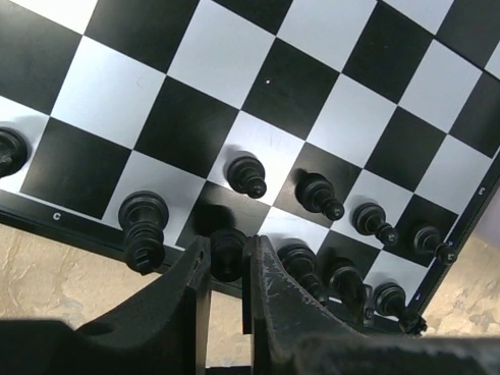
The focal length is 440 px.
Let me know the depth of the board seen at (339,50). Reply in plain English.
Roughly 17.7 centimeters.
the pawn seen at (316,193), width
Reply in plain English.
Somewhere near 1.5 centimeters.
Camera-to-pawn seen at (316,193) range? Reply in plain English.
Depth: 18.6 centimeters.
Check the length of the pawn seen at (316,193). Reply in plain English.
I'd guess 2.4 centimeters.
How far is the board seen at (339,50) to the pawn seen at (316,193)? Reply in plain English.
About 5.9 centimeters.
